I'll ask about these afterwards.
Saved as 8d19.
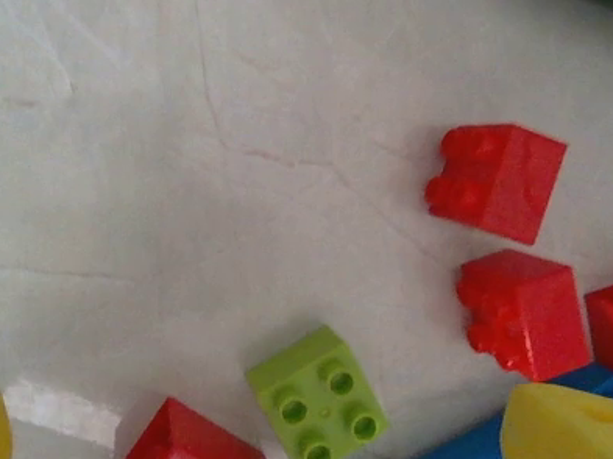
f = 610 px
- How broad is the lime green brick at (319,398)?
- 3.1 cm
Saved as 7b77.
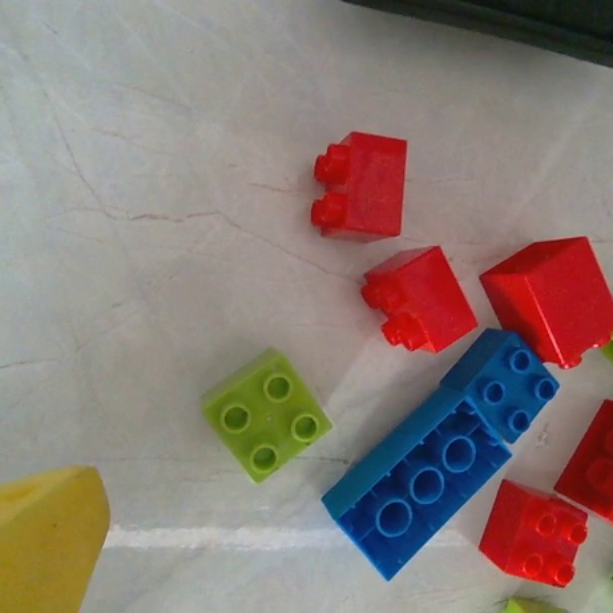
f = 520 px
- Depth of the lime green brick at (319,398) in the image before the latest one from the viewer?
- 18.0 cm
